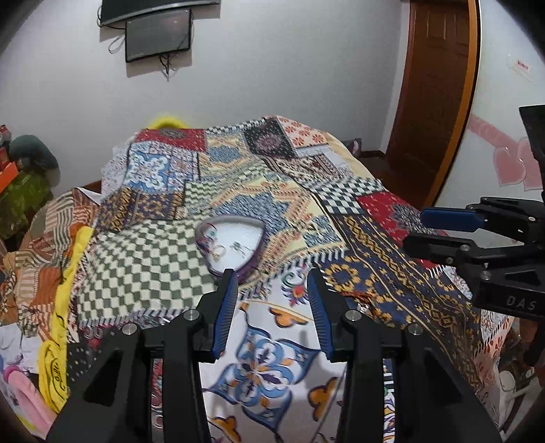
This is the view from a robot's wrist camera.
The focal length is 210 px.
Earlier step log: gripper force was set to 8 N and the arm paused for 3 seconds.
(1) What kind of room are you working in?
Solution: You are in a bedroom with a large bed in front of you.
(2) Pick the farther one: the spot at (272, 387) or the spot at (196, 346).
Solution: The spot at (272, 387)
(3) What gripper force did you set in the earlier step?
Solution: The gripper force was set to 8 N.
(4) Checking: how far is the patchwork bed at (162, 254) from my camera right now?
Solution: 28.8 cm
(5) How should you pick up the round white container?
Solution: Grip its rim gently, keeping it level.
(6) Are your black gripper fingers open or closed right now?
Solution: Open, with a gap between them.
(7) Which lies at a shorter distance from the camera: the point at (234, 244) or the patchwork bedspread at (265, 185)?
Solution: The point at (234, 244)
